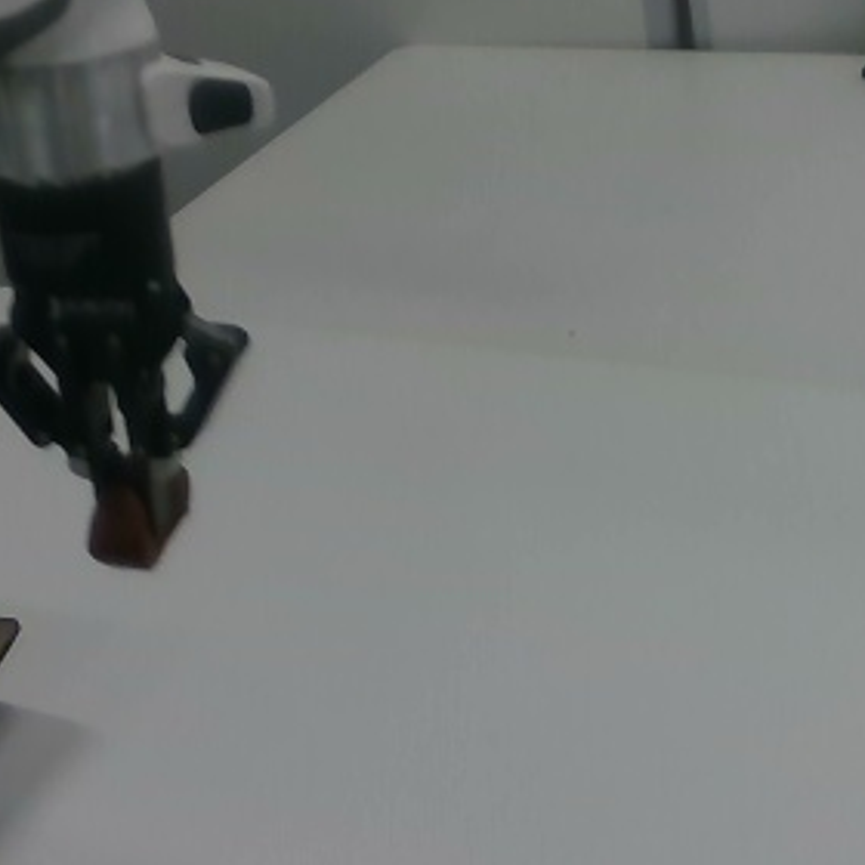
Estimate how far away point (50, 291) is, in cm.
81.6
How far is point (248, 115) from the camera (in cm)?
83.6
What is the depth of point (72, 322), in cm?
85.0
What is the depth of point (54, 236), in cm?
80.5
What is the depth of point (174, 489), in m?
0.887
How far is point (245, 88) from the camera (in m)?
0.831
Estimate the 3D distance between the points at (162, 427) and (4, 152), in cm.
15.3
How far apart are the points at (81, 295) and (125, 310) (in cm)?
3.0
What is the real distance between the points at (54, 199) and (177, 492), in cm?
16.0
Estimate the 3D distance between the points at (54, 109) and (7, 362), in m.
0.142
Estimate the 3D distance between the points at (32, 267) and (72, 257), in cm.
2.0
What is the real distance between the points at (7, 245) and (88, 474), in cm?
12.2
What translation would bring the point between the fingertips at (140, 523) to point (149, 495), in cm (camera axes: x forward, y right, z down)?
-2.1, 0.9, -1.4
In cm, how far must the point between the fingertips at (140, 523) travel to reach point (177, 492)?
2.7
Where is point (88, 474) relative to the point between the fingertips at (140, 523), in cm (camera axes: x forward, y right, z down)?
-1.4, -2.2, -2.4
